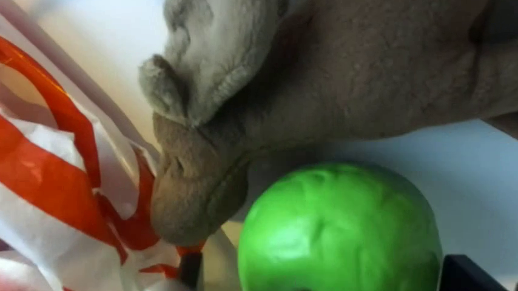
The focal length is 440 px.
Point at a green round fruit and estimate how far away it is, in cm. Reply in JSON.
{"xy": [341, 249], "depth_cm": 14.1}
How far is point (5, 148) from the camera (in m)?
0.18
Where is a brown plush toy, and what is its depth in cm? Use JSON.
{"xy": [366, 66], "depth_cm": 12.8}
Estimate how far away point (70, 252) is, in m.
0.19
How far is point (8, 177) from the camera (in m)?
0.18
